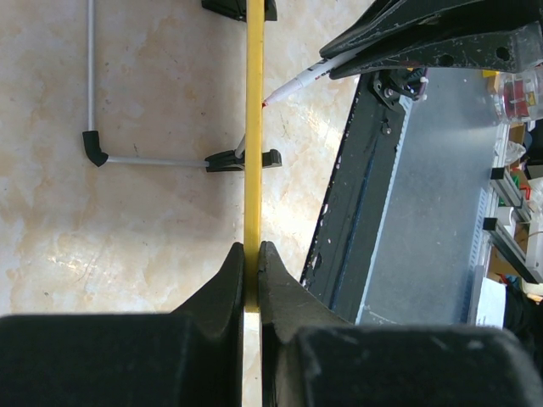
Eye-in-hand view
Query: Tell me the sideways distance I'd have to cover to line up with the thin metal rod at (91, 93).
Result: left by 118 millimeters
